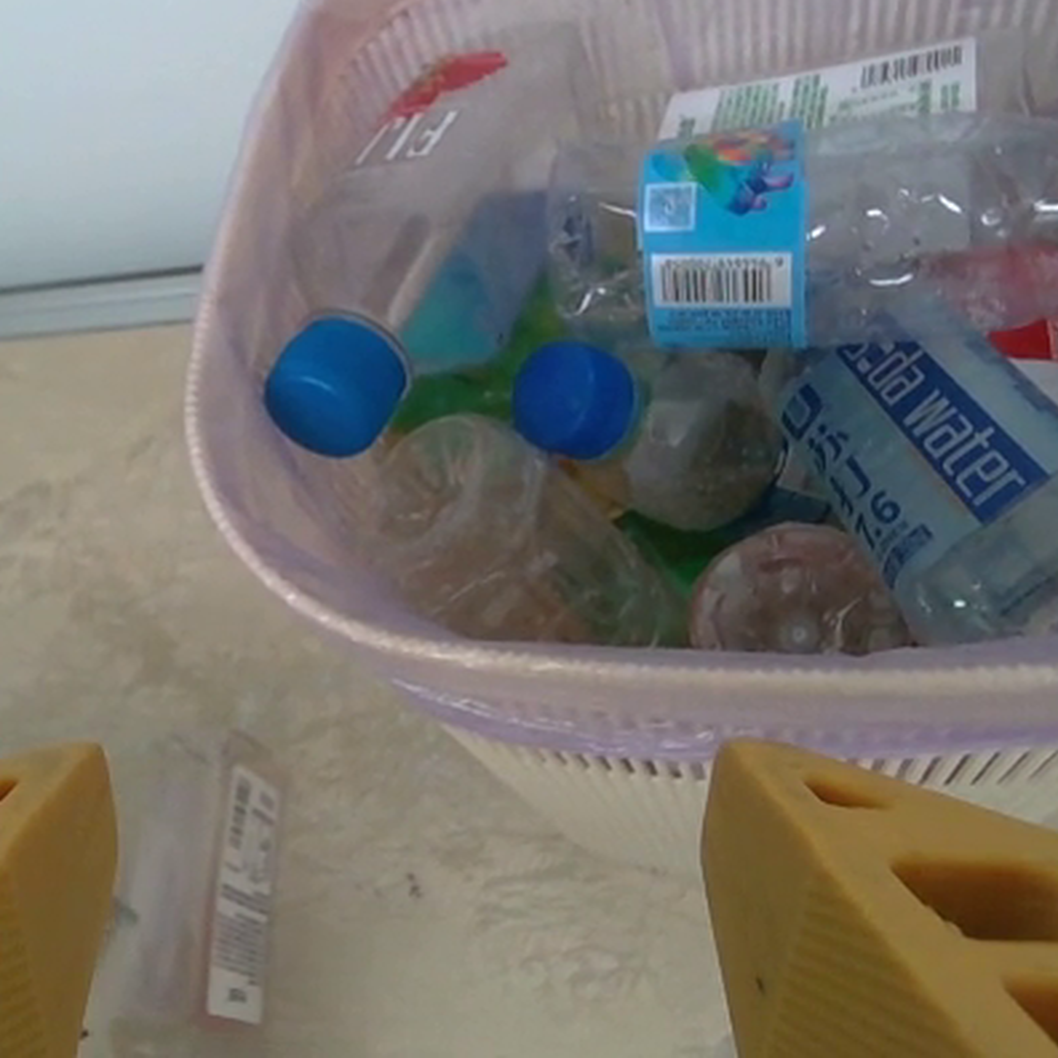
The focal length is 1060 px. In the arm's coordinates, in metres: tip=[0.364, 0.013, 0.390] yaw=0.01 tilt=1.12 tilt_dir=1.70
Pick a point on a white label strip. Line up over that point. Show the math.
White label strip: pixel (241, 899)
Where the gripper would land: below the image
Error right in the image ≈ -0.158 m
Error up in the image ≈ 0.066 m
Image right, in the arm's axes = (cos(yaw), sin(yaw)) = (cos(0.01), sin(0.01)) = (1.000, 0.010)
Image up, in the arm's axes = (-sin(yaw), cos(yaw)) = (-0.010, 1.000)
Move = error right · image right + error up · image up = -0.158 · (1.000, 0.010) + 0.066 · (-0.010, 1.000) = (-0.159, 0.064) m
New position = tip + move = (0.364, 0.013) + (-0.159, 0.064) = (0.205, 0.077) m
Length of the move = √((-0.159)² + 0.064²) = 0.171 m
Lined up to begin with (within 0.02 m)? 0.171 ≥ 0.02, so no
